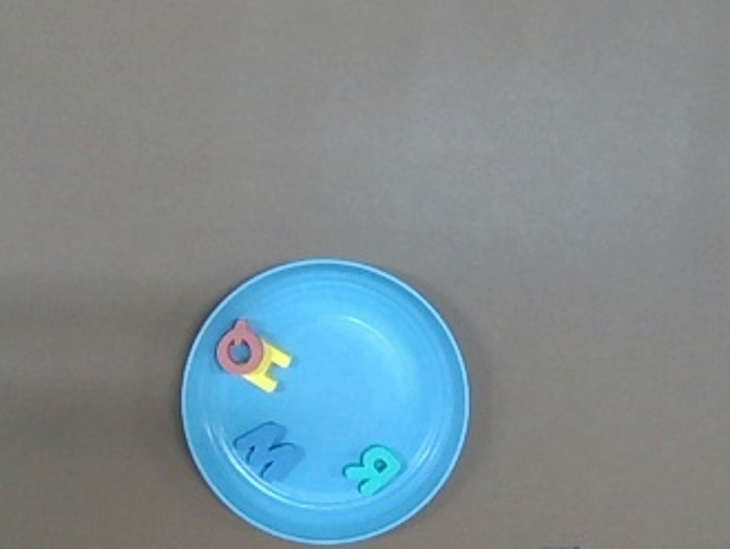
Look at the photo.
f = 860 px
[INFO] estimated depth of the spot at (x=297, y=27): 598 millimeters
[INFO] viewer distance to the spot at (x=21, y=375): 610 millimeters
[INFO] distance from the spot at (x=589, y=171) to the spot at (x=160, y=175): 304 millimeters
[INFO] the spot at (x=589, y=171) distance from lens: 607 millimeters
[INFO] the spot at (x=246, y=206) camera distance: 605 millimeters
